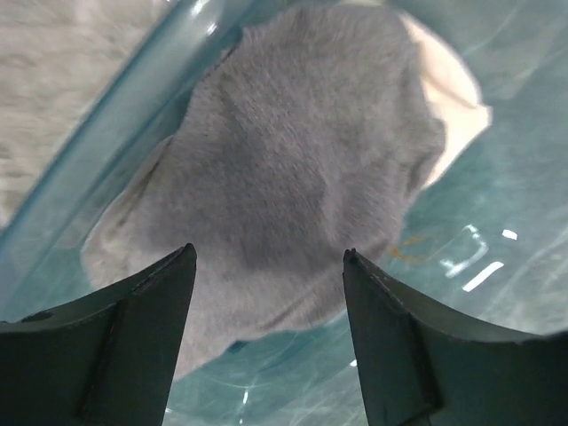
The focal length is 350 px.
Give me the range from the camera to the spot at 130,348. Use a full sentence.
The picture puts the spot at 130,348 at a depth of 9 centimeters.
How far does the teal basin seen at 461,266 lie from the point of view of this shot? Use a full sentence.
The camera sees the teal basin seen at 461,266 at a depth of 24 centimeters.
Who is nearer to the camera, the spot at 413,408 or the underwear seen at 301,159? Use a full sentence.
Out of the spot at 413,408 and the underwear seen at 301,159, closest to the camera is the spot at 413,408.
